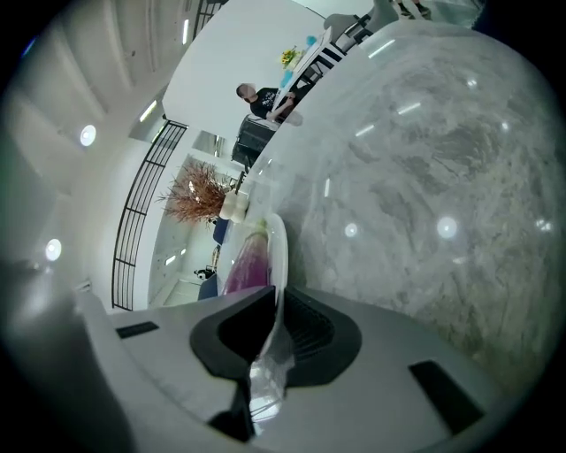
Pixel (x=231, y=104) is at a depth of 248.5 cm.
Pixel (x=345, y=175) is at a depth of 10.8 cm.
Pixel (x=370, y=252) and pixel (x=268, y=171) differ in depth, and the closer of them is pixel (x=370, y=252).
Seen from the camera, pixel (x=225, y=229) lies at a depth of 119.2 cm.
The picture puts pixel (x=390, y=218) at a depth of 6.7 cm.
